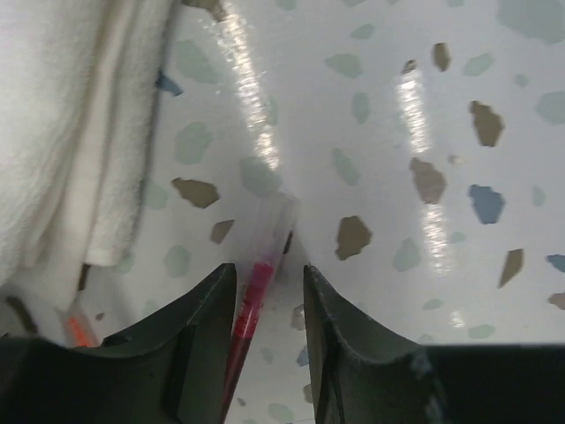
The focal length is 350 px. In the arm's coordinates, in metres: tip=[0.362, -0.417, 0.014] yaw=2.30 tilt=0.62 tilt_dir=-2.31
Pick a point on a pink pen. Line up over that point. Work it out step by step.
Pink pen: at (277, 215)
Going straight down, the gripper lands at: (269, 269)
Error right in the image ~ 0.004 m
Error up in the image ~ 0.024 m
Image right, in the arm's axes = (cos(yaw), sin(yaw)) = (cos(2.30), sin(2.30)) = (-0.666, 0.746)
Image up, in the arm's axes = (-sin(yaw), cos(yaw)) = (-0.746, -0.666)
Move = error right * image right + error up * image up = 0.004 * (-0.666, 0.746) + 0.024 * (-0.746, -0.666) = (-0.021, -0.013) m
New position = tip + move = (0.362, -0.417) + (-0.021, -0.013) = (0.341, -0.430) m
Distance to move = sqrt((-0.021)**2 + (-0.013)**2) = 0.025 m
Lined up before the move (within 0.02 m)? 0.025 >= 0.02, so no
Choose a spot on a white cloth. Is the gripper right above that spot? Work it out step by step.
White cloth: at (77, 118)
Going straight down, the gripper lands at: (269, 269)
Error right in the image ~ -0.067 m
Error up in the image ~ 0.063 m
Image right, in the arm's axes = (cos(yaw), sin(yaw)) = (cos(2.30), sin(2.30)) = (-0.666, 0.746)
Image up, in the arm's axes = (-sin(yaw), cos(yaw)) = (-0.746, -0.666)
Move = error right * image right + error up * image up = -0.067 * (-0.666, 0.746) + 0.063 * (-0.746, -0.666) = (-0.002, -0.092) m
New position = tip + move = (0.362, -0.417) + (-0.002, -0.092) = (0.360, -0.509) m
Distance to move = sqrt((-0.002)**2 + (-0.092)**2) = 0.092 m
Lined up (within 0.02 m)? 0.092 >= 0.02, so no
